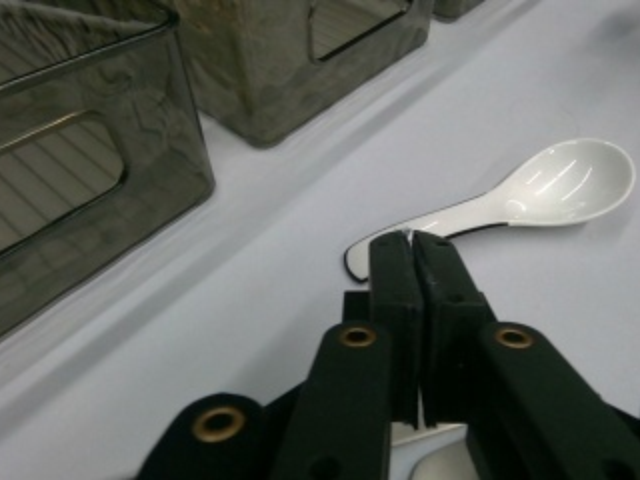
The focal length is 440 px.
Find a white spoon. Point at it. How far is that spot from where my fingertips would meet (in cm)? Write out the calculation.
Where the fingertips would meet: pixel (407, 268), depth: about 11.4 cm
White spoon: pixel (537, 197), depth: about 19.7 cm
Forward = object depth - fingertip depth = 19.7 - 11.4 = 8.3 cm
Right of the fingertips: about 6.6 cm
Down from the fingertips: about -2.7 cm
Distance = sqrt(forward^2 + right^2 + down^2) = sqrt(8.3^2 + 6.6^2 + (-2.7)^2) = 10.9 cm
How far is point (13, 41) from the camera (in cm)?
25.0
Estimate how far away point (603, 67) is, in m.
0.286
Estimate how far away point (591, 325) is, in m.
0.171
